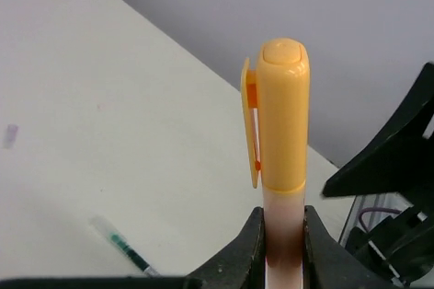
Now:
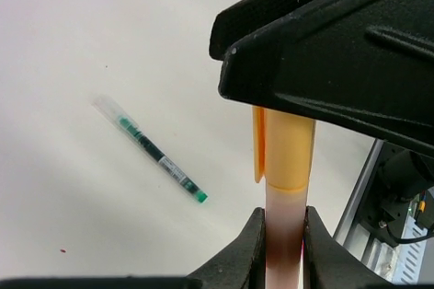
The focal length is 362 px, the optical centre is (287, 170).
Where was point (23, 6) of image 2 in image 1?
[36, 146]
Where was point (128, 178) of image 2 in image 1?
hidden
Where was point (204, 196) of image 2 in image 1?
out of view
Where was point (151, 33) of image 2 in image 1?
[140, 159]
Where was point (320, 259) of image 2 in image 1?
on the gripper
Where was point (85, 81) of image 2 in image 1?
[82, 204]
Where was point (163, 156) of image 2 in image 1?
[148, 266]
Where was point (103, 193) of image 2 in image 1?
out of view
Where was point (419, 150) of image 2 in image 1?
moved
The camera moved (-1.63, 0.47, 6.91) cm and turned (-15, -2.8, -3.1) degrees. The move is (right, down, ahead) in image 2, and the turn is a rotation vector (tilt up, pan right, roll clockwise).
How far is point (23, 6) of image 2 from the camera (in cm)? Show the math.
Match in image 1: (36, 146)
Lens distortion: small
With the camera's turn undone = (36, 146) rotated by (15, 2.8, 3.1) degrees = (52, 35)
Disparity in x = 52 - 23 = 29 px
Pixels from centre = 52 - 287 = -235 px
Depth = (focal length * move right - pixels from centre * move ahead) / disparity = (362 * (-1.63) - (-235) * 6.91) / 29 = (-590.06 - (-1623.85)) / 29 = 1033.79 / 29 = 35.6 cm
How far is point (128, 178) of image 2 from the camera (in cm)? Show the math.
Match in image 1: hidden, so can't triangulate
Estimated depth ≈ 33.2 cm
